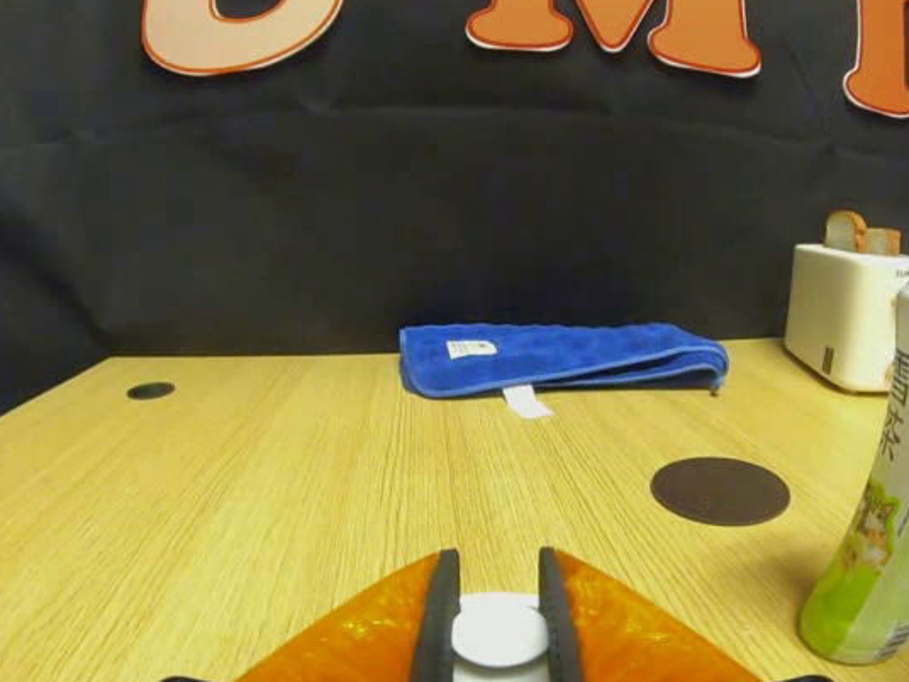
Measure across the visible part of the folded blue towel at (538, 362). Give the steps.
Physical span ≈ 32.8 cm
Opposite edges: (399, 362), (728, 362)
Span in the image = 728 - 399 = 329 px
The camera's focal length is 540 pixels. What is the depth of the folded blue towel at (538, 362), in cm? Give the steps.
Distance = focal length × physical span / span in the image = 540 × 32.8 / 329 = 53.8 cm
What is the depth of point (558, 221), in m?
0.56
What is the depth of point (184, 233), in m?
0.54
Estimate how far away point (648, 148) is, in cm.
52.6
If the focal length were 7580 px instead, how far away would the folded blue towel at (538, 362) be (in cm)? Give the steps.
Distance = focal length × physical span / span in the image = 7580 × 32.8 / 329 = 755.7 cm
